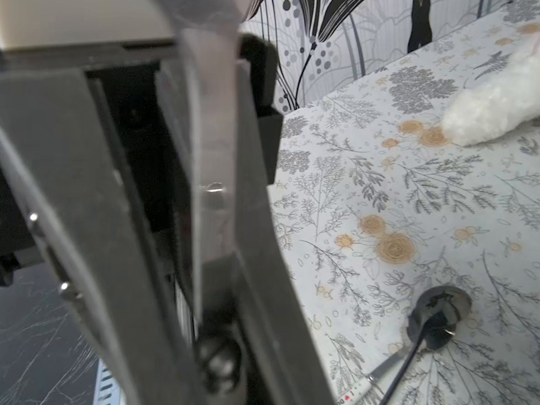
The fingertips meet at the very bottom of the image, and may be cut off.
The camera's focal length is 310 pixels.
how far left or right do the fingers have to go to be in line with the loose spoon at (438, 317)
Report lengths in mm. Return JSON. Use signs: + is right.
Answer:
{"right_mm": 190}
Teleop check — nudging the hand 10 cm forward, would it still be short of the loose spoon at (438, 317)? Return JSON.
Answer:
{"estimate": true}
